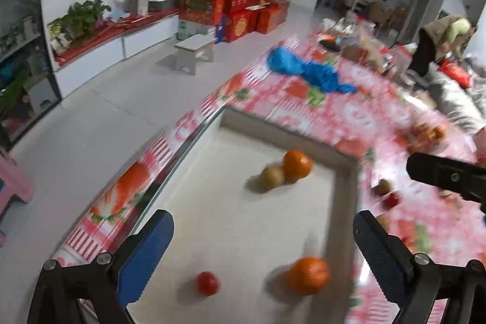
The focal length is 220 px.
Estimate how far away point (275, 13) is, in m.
2.23
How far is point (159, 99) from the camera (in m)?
1.16
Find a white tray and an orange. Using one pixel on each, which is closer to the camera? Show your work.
White tray: pixel (233, 231), depth ≈ 22.2 cm
Orange: pixel (297, 164), depth ≈ 26.8 cm
Compare the depths: 22.2 < 26.8
Answer: white tray
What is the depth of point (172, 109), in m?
1.13
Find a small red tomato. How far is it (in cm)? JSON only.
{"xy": [207, 283], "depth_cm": 16.3}
